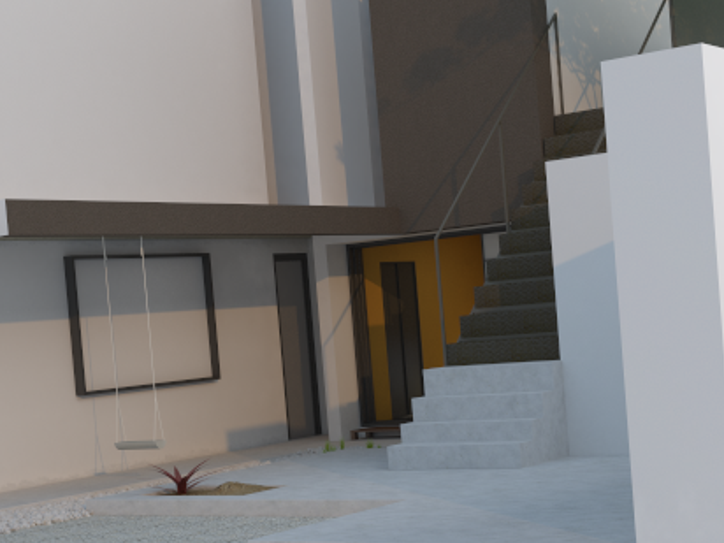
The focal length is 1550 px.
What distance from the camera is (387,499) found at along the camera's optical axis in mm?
9906

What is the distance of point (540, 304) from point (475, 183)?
91.9 inches

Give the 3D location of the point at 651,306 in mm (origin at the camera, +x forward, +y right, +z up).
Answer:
(7112, 1313, -163)

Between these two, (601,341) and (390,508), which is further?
(601,341)

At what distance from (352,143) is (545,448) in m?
5.98

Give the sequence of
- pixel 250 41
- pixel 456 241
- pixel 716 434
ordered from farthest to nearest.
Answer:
1. pixel 456 241
2. pixel 250 41
3. pixel 716 434

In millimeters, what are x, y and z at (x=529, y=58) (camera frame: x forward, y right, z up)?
(14394, 1523, 1923)

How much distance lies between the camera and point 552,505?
8972 millimetres

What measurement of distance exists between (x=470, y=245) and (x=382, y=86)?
12.1ft

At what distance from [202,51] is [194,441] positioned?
4.00 m

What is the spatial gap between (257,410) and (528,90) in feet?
14.6

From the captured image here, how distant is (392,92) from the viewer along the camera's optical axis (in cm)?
1525

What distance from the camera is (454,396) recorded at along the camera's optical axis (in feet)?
39.5

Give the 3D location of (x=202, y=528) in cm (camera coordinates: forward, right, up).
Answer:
(1009, -105, -169)

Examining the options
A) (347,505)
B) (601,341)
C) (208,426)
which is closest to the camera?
(347,505)

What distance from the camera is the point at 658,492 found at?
7102mm

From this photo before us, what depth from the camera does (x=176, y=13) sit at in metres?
15.8

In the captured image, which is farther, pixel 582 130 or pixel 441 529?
pixel 582 130

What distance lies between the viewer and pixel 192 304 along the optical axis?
612 inches

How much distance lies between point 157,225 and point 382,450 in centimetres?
299

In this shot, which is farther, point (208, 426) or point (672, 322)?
point (208, 426)

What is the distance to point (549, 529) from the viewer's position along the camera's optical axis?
314 inches

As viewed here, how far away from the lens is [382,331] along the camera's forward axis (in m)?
16.8
